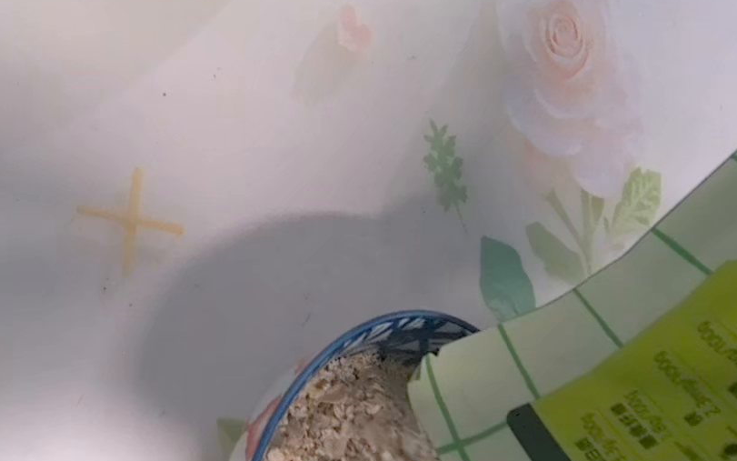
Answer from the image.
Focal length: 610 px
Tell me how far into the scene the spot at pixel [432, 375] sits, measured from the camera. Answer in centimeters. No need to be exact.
19 cm
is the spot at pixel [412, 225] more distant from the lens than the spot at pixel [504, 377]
yes
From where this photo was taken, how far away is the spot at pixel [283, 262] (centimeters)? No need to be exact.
21 cm
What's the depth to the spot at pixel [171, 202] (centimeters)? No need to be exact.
19 cm
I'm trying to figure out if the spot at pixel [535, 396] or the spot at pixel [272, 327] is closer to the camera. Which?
the spot at pixel [535, 396]
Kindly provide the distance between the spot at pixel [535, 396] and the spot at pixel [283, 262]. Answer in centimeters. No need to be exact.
9 cm
